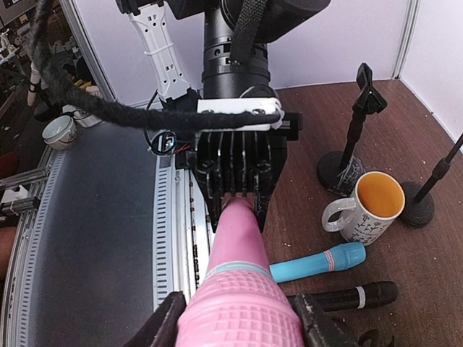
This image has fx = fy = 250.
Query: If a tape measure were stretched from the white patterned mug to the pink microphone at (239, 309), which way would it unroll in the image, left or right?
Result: left
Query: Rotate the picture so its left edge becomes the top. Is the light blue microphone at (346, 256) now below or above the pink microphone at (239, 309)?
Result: below
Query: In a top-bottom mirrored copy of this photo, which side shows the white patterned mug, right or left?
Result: right
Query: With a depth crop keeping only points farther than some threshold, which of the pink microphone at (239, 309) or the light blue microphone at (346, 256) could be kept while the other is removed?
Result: the light blue microphone
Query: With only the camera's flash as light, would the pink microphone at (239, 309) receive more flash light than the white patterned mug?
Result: yes
